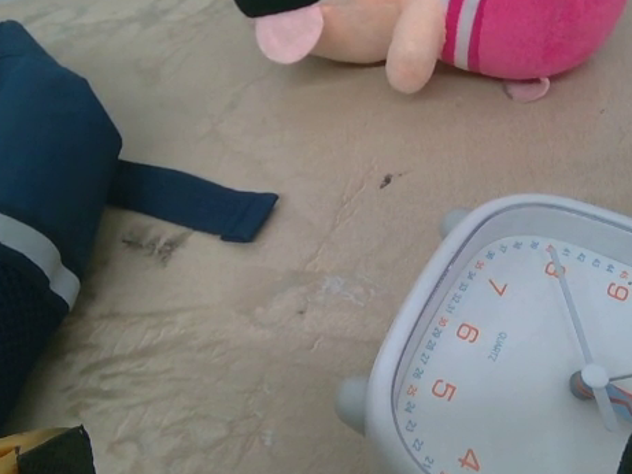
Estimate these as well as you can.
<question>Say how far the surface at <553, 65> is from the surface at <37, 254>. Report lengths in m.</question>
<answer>approximately 0.204 m</answer>
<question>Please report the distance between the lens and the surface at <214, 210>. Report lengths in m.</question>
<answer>approximately 0.225 m</answer>
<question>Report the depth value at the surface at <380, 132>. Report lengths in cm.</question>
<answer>approximately 23.9 cm</answer>
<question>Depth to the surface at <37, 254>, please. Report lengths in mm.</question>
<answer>approximately 180 mm</answer>
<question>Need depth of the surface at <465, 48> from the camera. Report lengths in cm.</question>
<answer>approximately 22.3 cm</answer>
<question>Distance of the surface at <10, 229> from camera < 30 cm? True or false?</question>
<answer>true</answer>
